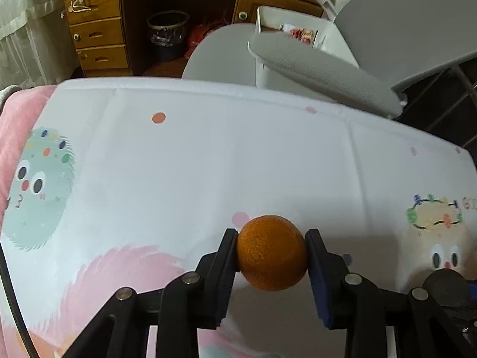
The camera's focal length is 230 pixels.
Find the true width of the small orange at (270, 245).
1.3in
